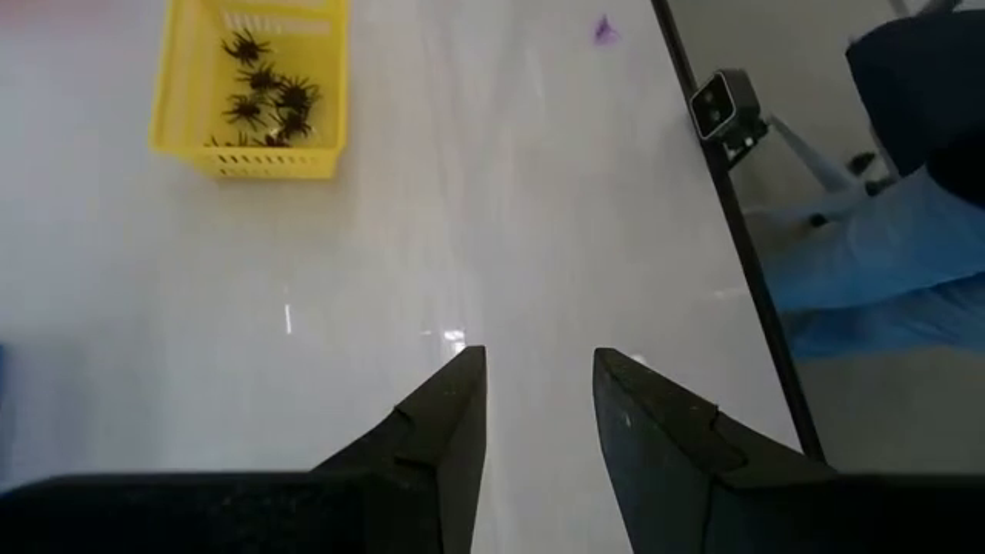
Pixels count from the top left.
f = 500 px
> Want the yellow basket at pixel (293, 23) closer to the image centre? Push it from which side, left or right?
Left
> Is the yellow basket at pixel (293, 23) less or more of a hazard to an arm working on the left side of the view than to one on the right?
More
